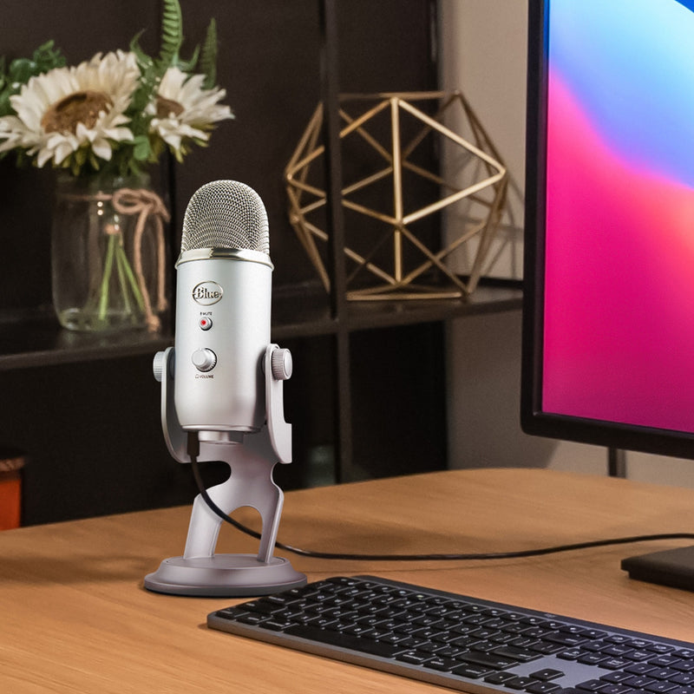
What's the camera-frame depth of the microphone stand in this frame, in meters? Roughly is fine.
About 1.4 m.
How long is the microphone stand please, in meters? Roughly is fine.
About 0.2 m.
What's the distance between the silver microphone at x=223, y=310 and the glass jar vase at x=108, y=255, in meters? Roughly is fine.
About 0.7 m.
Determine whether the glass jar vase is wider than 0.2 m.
No.
